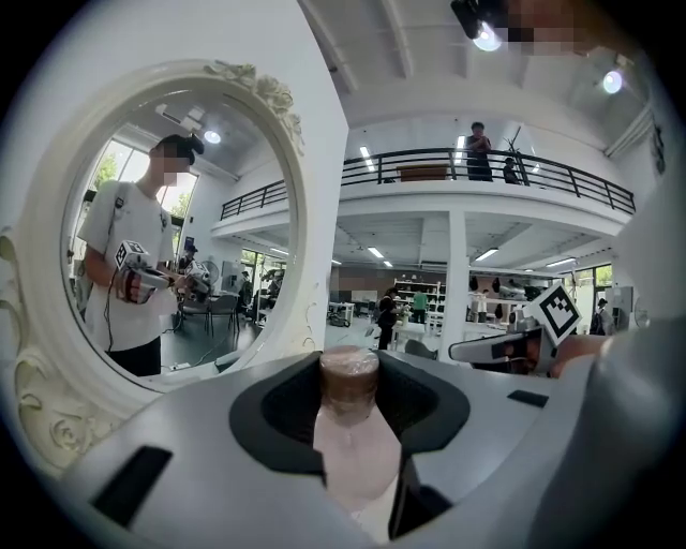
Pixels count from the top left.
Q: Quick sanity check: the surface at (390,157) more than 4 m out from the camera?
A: no
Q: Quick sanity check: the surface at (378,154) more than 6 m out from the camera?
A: no
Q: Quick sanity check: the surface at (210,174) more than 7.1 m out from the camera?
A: no
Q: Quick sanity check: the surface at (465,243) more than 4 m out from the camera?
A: no
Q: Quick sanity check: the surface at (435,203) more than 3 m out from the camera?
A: no
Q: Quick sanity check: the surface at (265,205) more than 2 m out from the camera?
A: yes
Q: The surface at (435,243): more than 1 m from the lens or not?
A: yes
